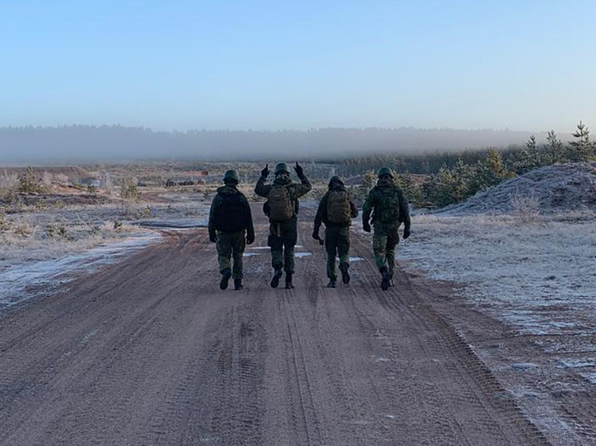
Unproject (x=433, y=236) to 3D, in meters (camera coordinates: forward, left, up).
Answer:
(19.89, -4.57, -0.45)

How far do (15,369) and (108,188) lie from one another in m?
74.0

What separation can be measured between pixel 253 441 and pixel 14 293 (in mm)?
8154

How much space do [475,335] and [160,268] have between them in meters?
8.61

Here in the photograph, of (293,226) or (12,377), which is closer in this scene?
(12,377)

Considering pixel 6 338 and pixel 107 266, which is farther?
pixel 107 266

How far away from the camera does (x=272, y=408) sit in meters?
4.99

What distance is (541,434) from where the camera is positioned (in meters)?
4.36

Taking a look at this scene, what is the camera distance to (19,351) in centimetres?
694

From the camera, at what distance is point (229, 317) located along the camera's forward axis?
8484mm

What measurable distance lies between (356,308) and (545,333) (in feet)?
9.21

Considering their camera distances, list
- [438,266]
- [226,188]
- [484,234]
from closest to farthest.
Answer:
[226,188]
[438,266]
[484,234]

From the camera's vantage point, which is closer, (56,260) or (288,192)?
(288,192)

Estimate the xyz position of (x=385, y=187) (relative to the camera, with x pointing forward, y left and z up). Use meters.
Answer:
(11.01, -1.63, 0.66)

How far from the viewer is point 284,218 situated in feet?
35.5

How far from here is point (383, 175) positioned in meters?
10.9

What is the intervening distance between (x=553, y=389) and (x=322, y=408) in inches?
83.3

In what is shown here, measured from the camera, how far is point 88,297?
10.3 m

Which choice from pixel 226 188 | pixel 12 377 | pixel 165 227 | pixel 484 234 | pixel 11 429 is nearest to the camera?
pixel 11 429

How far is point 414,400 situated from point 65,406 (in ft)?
9.78

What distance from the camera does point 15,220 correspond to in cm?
3327

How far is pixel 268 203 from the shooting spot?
10.9m

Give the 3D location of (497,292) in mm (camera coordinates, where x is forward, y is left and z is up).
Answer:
(9858, -3331, -1161)
